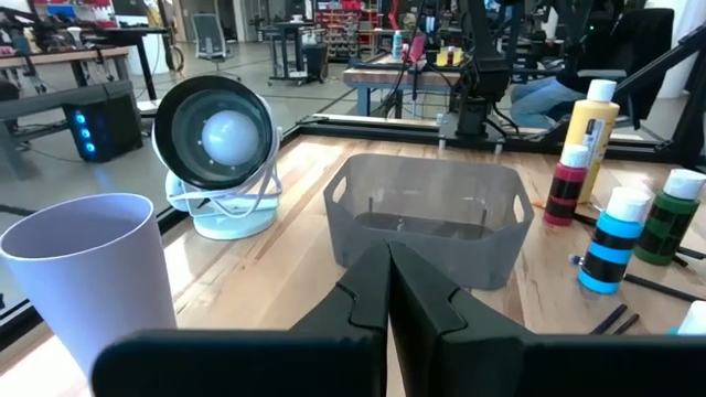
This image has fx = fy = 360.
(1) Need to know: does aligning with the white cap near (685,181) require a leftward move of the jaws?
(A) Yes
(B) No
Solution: B
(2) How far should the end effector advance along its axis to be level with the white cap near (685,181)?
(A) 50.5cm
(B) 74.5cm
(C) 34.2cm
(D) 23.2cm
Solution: D
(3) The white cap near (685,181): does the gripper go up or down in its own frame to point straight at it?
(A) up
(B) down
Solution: B
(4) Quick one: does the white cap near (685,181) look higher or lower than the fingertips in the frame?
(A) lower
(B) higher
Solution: B
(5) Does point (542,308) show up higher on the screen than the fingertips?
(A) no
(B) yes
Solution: A
